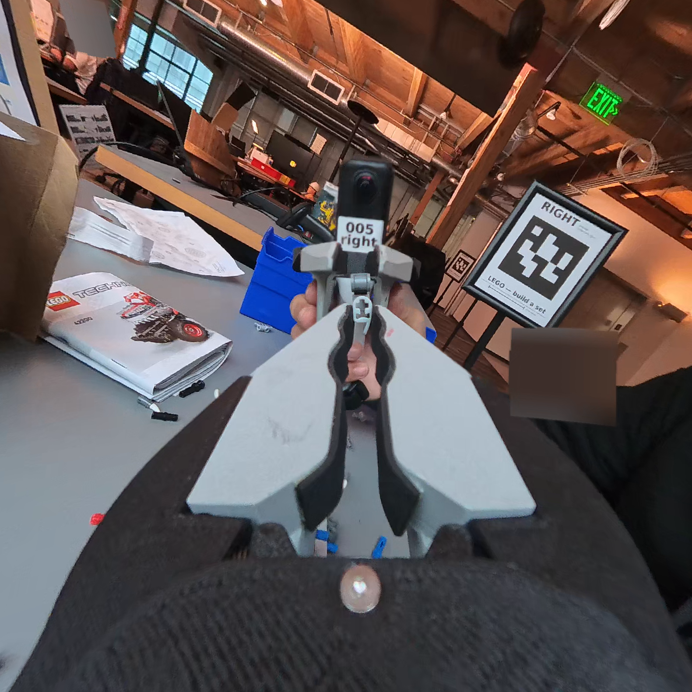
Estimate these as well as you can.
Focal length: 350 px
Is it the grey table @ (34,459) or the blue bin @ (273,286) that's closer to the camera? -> grey table
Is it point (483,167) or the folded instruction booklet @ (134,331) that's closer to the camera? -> folded instruction booklet @ (134,331)
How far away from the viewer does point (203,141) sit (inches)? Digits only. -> 37.4
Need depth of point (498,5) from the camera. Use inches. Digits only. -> 121.2
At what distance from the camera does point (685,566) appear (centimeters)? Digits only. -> 26.5
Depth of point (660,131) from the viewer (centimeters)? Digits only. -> 323.0
